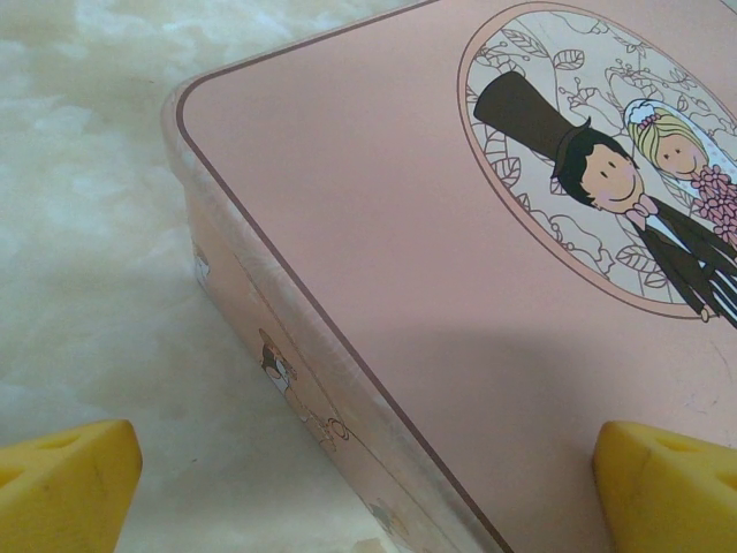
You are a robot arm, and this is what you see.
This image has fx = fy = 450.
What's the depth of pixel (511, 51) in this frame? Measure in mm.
145 millimetres
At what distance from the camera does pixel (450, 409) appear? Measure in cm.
9.2 centimetres
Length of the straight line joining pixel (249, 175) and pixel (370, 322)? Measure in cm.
4.2 centimetres
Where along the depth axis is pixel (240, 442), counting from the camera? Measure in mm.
157 millimetres
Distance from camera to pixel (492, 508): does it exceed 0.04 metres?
yes
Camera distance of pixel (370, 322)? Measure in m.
0.095 metres
